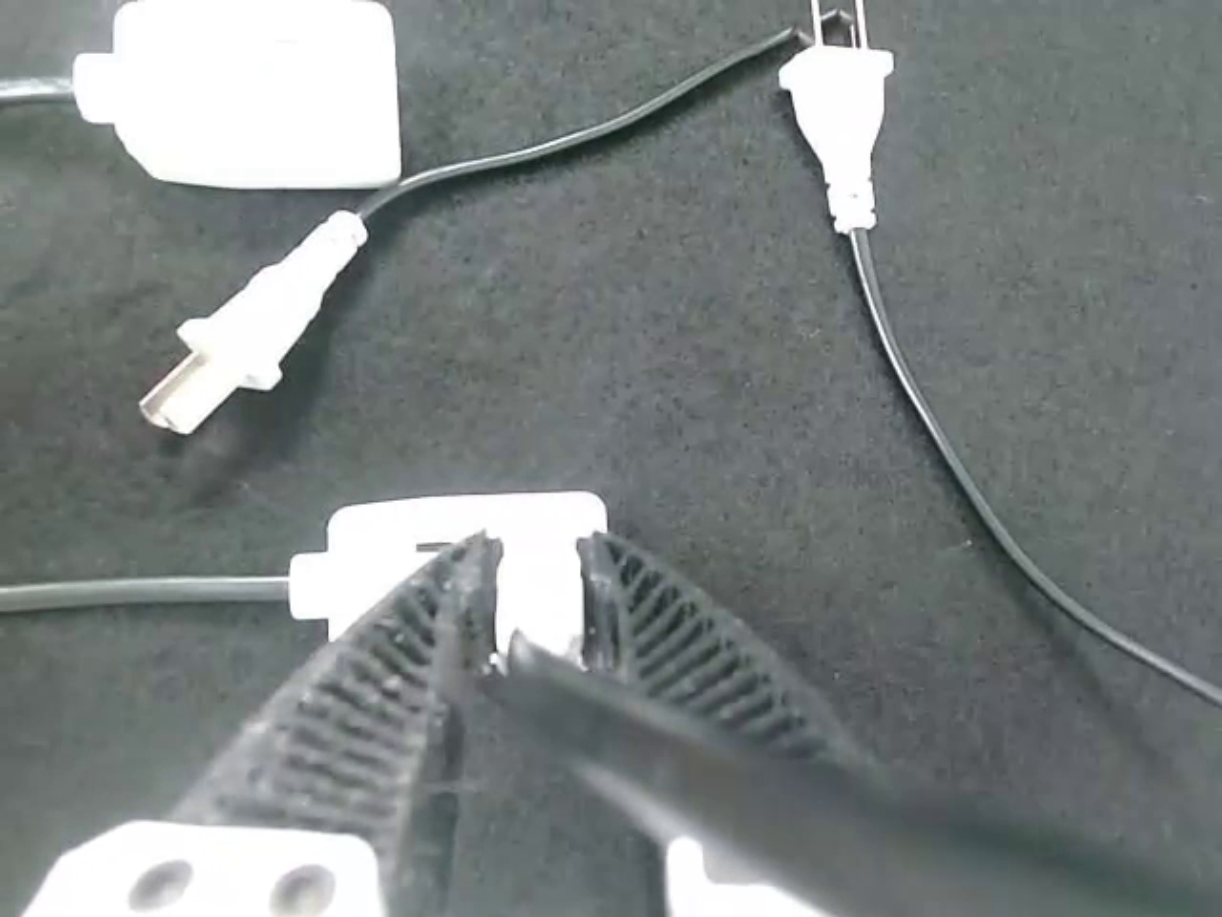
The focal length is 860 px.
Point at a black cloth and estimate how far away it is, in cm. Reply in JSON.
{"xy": [631, 323], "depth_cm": 18.4}
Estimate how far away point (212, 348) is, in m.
0.153
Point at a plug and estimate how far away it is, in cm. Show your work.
Pixel: (239, 344)
Endpoints: (144, 416), (337, 275)
Size in pixels = sqrt((337 - 144)^2 + (416 - 275)^2) = 239 px
Real size ≈ 4.3 cm
Depth = focal length * real size / size in pixels = 860 * 4.3 / 239 = 15.5 cm
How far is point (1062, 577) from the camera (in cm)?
19.4
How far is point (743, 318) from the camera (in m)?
0.189
